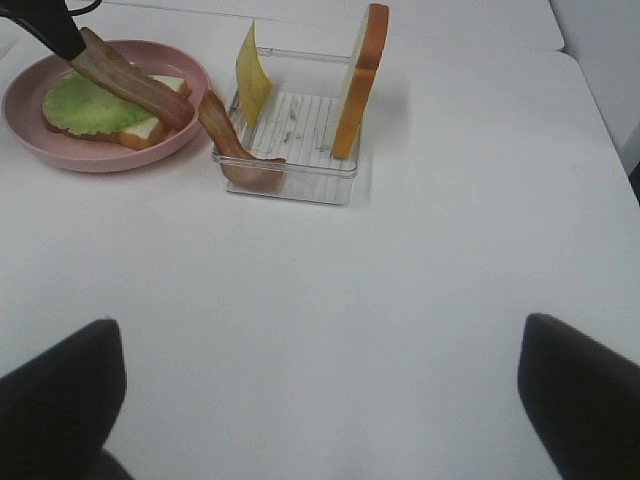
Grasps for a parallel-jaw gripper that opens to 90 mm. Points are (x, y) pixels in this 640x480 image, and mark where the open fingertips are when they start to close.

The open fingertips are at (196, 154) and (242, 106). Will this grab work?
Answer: No

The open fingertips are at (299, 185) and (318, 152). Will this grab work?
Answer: No

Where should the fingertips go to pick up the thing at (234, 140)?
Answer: [[248, 142], [275, 202]]

